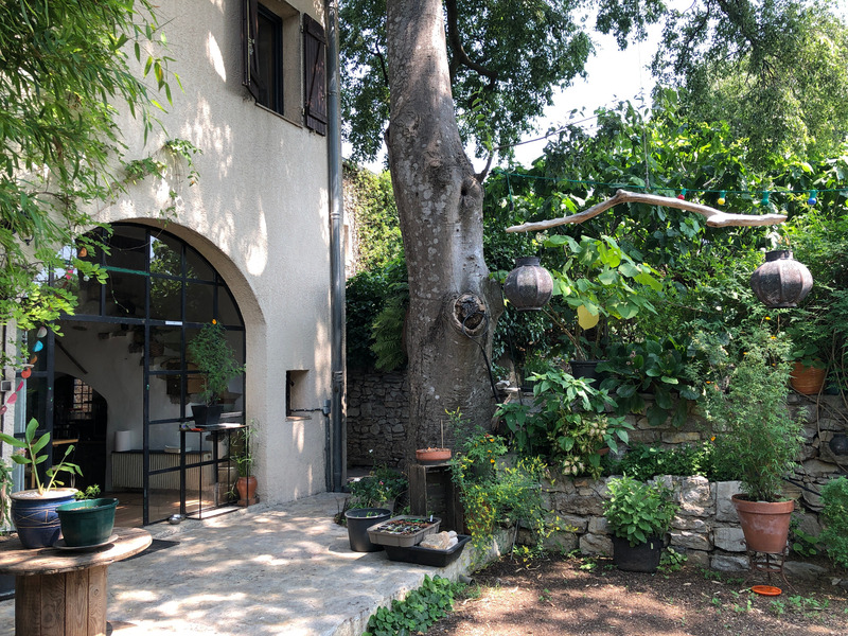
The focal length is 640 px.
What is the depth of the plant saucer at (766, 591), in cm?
460.9
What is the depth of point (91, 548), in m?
2.980
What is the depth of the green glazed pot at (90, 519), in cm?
296.3
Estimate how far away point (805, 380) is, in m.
5.262
